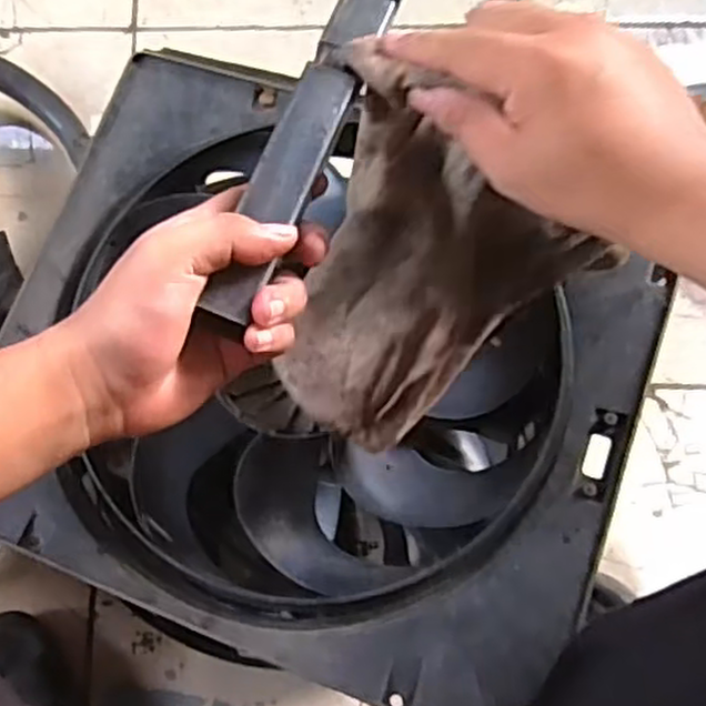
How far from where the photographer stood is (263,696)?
719 millimetres

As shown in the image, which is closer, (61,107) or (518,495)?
(518,495)

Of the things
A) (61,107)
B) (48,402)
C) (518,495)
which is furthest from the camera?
(61,107)

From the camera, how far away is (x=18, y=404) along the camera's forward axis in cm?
32.8

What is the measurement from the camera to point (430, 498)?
59.2cm

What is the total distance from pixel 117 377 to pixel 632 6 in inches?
32.29

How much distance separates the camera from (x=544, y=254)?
48.5 centimetres

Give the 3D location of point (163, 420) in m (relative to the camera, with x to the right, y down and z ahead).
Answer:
(-0.094, 0.033, 0.378)

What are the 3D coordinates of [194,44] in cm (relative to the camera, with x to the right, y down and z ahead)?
(-18.2, -34.3, 88.1)

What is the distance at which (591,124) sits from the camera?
366 millimetres

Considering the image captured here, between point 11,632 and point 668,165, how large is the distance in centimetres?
61.9

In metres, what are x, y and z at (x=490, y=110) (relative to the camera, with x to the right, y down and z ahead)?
(0.058, -0.111, 0.391)

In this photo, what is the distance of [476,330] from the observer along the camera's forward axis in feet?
1.763

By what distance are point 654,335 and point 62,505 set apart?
44.0cm

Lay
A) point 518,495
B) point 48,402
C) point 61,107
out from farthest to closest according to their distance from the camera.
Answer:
point 61,107, point 518,495, point 48,402

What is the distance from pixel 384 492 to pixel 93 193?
332mm

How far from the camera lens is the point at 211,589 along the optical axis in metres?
0.580

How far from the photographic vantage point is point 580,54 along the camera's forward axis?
0.366 m

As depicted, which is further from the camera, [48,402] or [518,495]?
[518,495]

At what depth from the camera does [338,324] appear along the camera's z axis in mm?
520

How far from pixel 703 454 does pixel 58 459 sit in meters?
0.680

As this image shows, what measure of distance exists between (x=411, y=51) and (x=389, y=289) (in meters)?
0.148
